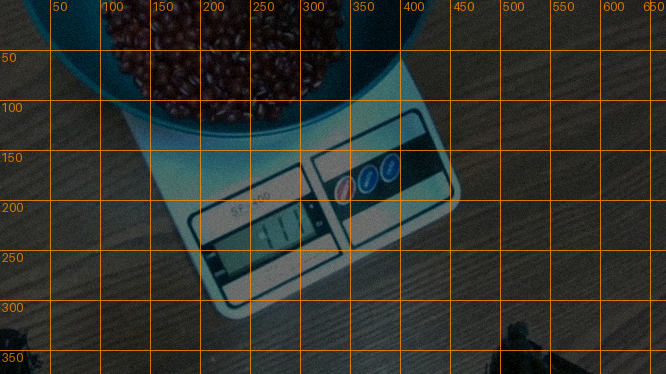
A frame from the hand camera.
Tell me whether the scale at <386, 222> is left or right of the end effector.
Right
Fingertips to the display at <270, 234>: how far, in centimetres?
16.4 cm
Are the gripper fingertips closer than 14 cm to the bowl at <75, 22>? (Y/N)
N
